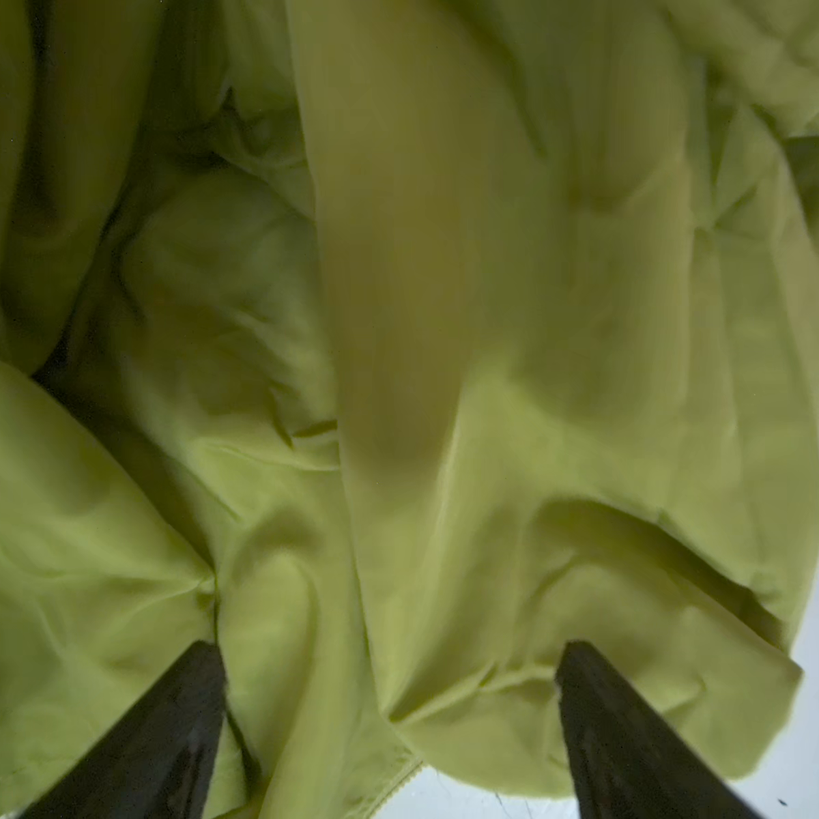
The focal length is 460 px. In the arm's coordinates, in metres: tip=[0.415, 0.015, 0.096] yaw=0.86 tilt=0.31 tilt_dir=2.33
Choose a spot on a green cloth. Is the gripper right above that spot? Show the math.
Green cloth: at (295, 331)
Where the gripper would land: (385, 590)
Error right in the image ≈ -0.026 m
Error up in the image ≈ 0.066 m
Image right, in the arm's axes = (cos(yaw), sin(yaw)) = (cos(0.86), sin(0.86)) = (0.652, 0.758)
Image up, in the arm's axes = (-sin(yaw), cos(yaw)) = (-0.758, 0.652)
Move = error right × image right + error up × image up = -0.026 × (0.652, 0.758) + 0.066 × (-0.758, 0.652) = (-0.067, 0.023) m
Goal = tip + move = (0.415, 0.015) + (-0.067, 0.023) = (0.348, 0.038) m
Distance to move = √((-0.067)² + 0.023²) = 0.071 m
Lined up (within 0.02 m)? 0.071 ≥ 0.02, so no
